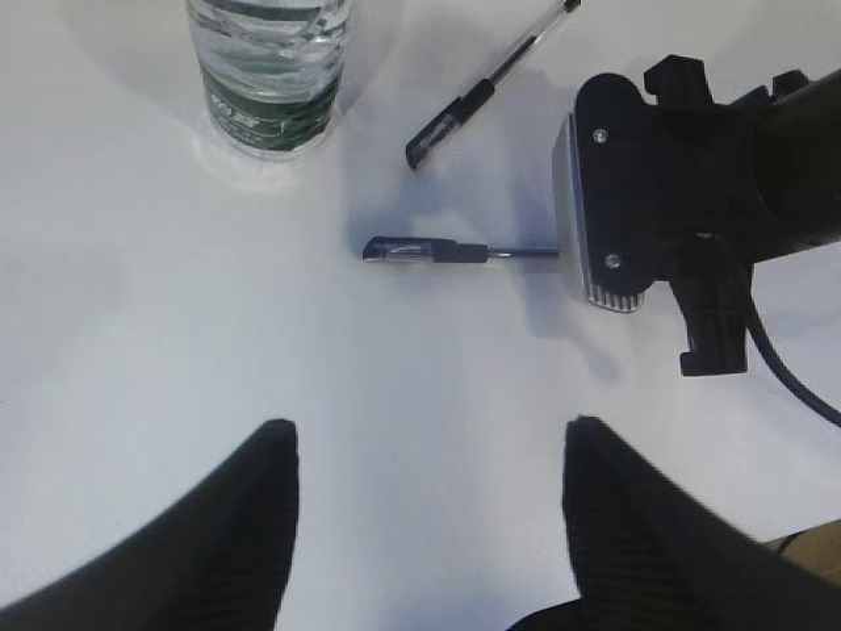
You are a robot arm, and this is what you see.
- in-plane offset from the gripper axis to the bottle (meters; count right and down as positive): (-0.060, -0.063)
